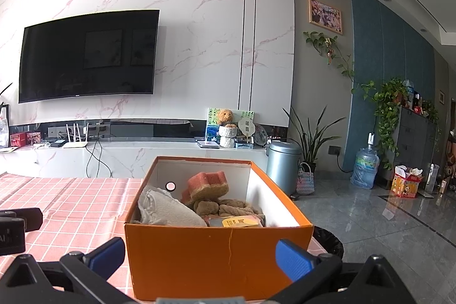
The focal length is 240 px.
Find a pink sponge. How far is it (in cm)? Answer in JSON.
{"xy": [208, 183], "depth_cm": 40.4}
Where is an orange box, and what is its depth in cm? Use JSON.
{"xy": [205, 255], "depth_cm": 23.9}
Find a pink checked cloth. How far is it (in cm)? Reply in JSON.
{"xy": [73, 199], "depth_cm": 51.6}
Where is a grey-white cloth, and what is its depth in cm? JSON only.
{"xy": [167, 208], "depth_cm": 32.5}
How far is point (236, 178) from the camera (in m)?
0.516
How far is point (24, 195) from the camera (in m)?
0.502
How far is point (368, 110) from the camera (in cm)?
194.2
